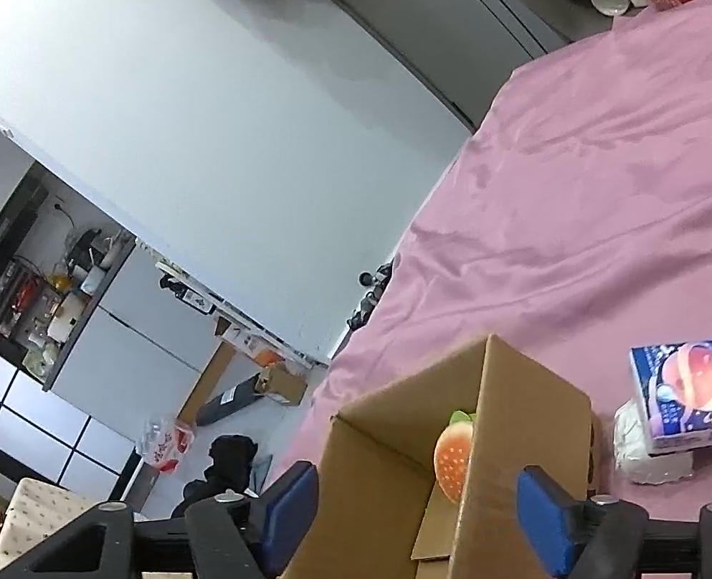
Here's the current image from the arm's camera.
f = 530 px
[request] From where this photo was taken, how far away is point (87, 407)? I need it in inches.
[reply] Its depth is about 90.1 inches.
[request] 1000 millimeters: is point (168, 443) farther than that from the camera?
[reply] yep
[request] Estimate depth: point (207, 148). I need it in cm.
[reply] Point (207, 148) sits about 138.9 centimeters away.
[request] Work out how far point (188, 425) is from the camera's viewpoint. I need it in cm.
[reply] About 241.6 centimeters from the camera.
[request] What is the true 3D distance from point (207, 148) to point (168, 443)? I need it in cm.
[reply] 147.3 centimeters or so.
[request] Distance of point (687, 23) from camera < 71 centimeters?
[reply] yep
